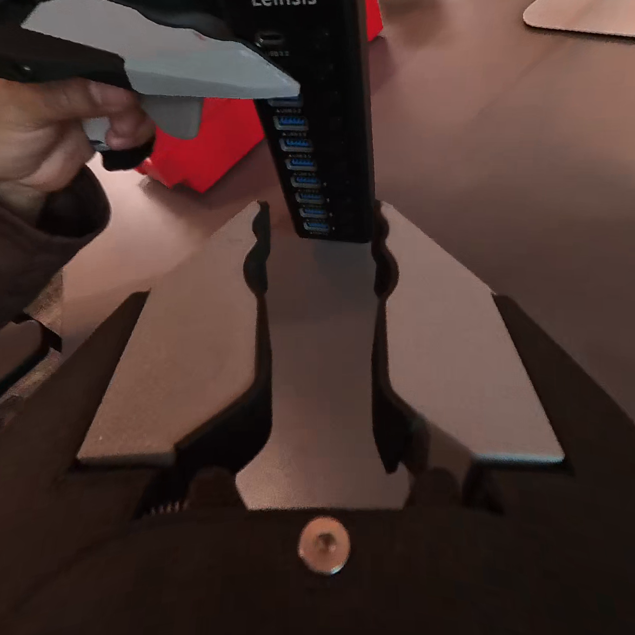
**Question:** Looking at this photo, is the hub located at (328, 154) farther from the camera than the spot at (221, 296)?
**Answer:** Yes

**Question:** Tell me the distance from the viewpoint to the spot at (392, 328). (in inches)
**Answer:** The spot at (392, 328) sits 3.4 in from the camera.

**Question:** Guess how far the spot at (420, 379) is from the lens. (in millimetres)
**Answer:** The distance from the camera to the spot at (420, 379) is 77 mm.

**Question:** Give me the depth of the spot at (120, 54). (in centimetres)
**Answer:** The z-distance from the camera to the spot at (120, 54) is 14.4 cm.

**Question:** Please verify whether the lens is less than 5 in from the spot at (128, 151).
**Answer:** No

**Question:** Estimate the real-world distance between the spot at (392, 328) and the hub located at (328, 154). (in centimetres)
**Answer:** The estimated distance from the hub located at (328, 154) to the spot at (392, 328) is 13.5 cm.

